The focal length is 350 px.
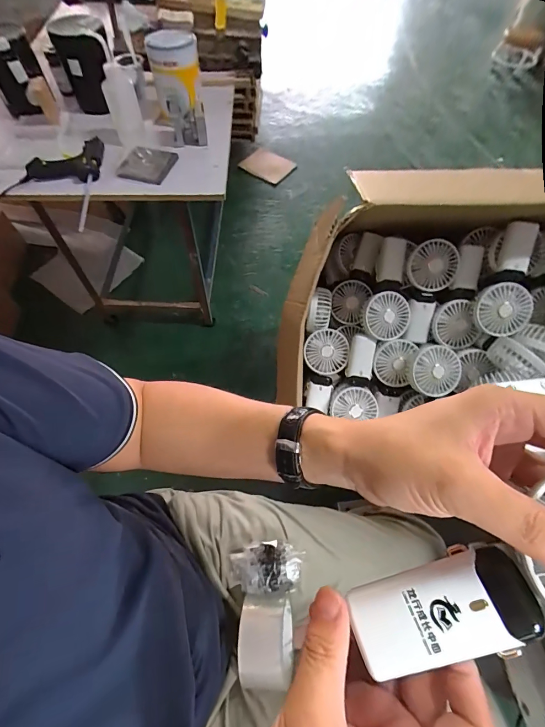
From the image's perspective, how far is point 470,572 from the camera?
18.1cm

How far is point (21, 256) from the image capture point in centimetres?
149.0

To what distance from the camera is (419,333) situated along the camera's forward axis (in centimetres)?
66.4

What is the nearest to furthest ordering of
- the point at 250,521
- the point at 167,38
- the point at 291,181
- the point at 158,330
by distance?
the point at 250,521 < the point at 167,38 < the point at 158,330 < the point at 291,181

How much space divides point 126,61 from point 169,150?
7.98 inches

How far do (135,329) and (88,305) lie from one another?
239mm

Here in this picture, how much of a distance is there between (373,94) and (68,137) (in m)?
2.142

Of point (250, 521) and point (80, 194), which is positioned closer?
point (250, 521)

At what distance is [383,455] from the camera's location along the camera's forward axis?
0.196 metres

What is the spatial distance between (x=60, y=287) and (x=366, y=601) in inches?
63.52

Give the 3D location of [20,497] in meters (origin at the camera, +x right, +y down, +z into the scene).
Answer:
(-0.137, 0.074, 0.185)

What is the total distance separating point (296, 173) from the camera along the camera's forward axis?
1.836 meters

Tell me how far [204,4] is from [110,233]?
0.945 metres

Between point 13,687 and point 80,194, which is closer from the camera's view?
point 13,687

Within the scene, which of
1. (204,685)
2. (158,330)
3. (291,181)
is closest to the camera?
(204,685)

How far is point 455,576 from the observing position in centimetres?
18.3

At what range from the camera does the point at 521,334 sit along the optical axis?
59.8 cm

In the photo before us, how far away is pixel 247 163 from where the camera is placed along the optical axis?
194.1cm

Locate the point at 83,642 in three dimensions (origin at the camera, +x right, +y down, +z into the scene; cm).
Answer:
(-11.2, 16.6, 19.8)

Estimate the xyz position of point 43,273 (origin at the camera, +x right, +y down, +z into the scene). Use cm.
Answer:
(-94.9, -36.8, 144.4)

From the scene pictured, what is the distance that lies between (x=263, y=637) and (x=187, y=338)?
3.810 feet

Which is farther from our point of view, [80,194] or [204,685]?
[80,194]

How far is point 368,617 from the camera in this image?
192 millimetres
